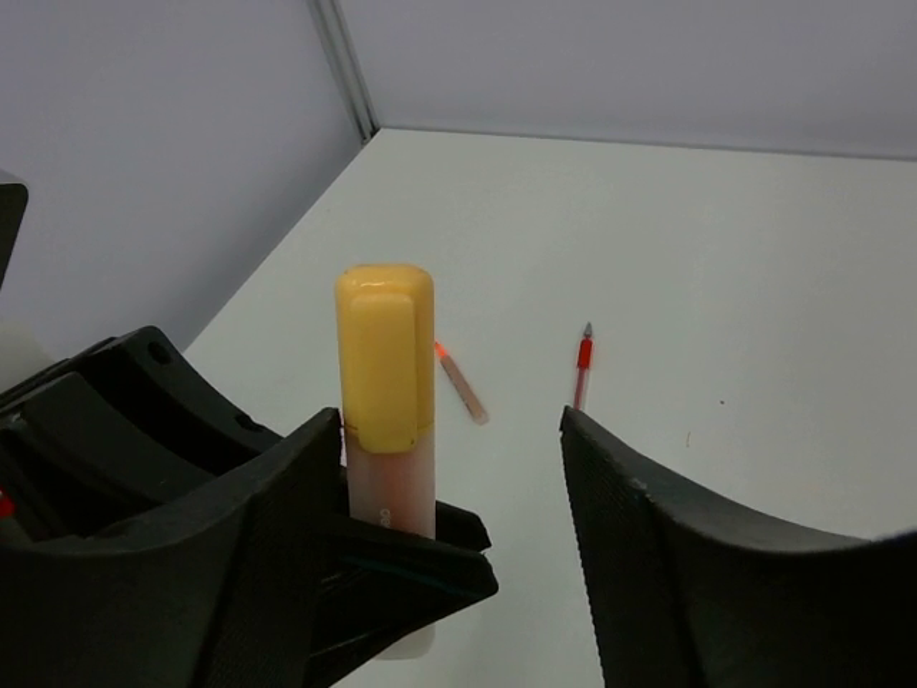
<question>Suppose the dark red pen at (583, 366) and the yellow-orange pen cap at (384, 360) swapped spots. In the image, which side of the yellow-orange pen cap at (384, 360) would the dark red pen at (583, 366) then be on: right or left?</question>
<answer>left</answer>
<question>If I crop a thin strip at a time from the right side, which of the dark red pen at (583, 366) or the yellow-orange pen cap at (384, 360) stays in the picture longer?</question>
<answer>the yellow-orange pen cap</answer>
